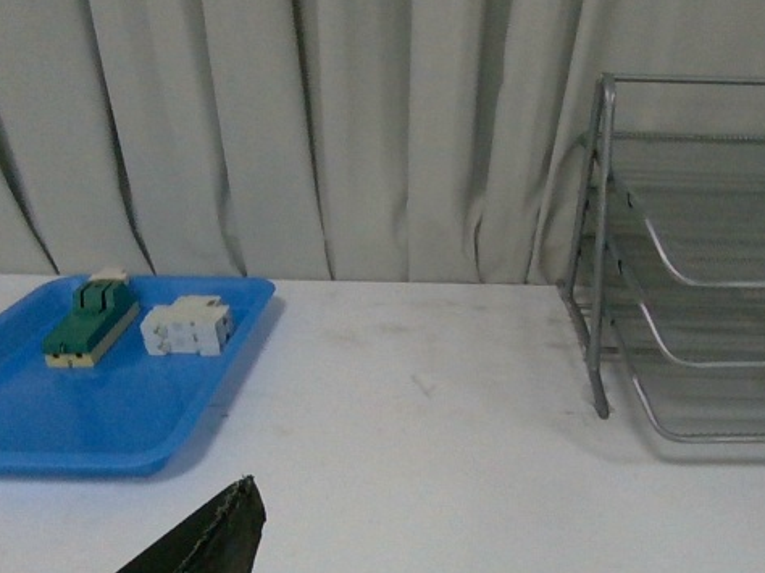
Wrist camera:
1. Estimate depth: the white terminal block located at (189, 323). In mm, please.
~616 millimeters
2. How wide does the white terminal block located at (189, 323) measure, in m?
~0.083 meters
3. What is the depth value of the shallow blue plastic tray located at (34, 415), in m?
~0.547 meters
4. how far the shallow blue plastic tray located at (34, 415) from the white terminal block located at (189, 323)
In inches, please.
~5.9 inches
